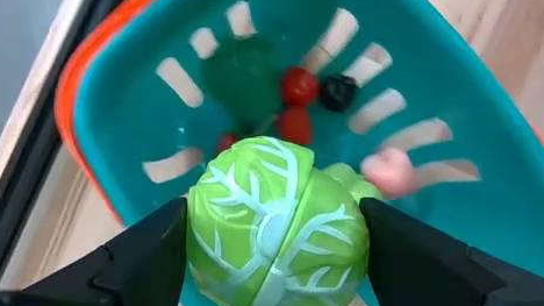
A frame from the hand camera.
### Which of the spot at pixel column 260, row 104 and the tupperware at column 523, row 161 is the camera farther from?
the spot at pixel column 260, row 104

### Which of the spot at pixel column 486, row 9 and the spot at pixel column 426, row 119 is the camera farther from?
the spot at pixel column 486, row 9

### Which of the spot at pixel column 299, row 36 and the spot at pixel column 252, row 155 is the camera farther from?
the spot at pixel column 299, row 36

### Which of the spot at pixel column 190, row 203 and the spot at pixel column 136, row 27 is the camera farther from?
the spot at pixel column 136, row 27

### How distant is the spot at pixel column 299, row 36 from the tupperware at column 523, row 161?
14.2 centimetres

### How far apart are the spot at pixel column 260, row 104 and the spot at pixel column 190, row 203 in real space, point to point?
13.9 centimetres

